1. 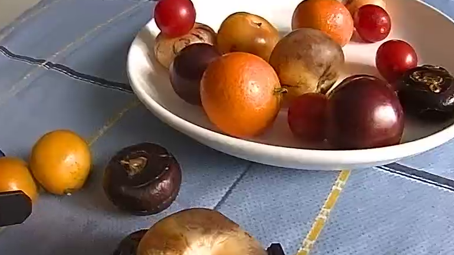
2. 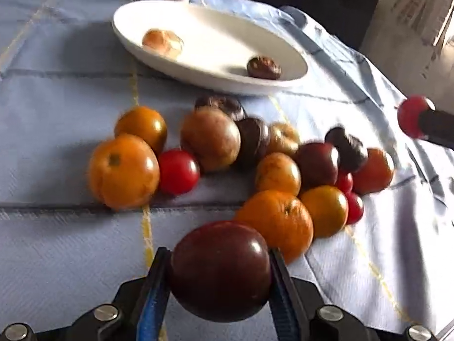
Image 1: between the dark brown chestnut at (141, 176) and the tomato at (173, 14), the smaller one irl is the tomato.
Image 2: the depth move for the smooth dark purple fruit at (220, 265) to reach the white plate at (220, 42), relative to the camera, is farther
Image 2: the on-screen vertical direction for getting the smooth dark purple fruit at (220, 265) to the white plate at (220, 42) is up
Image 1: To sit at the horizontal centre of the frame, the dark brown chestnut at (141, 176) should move right.
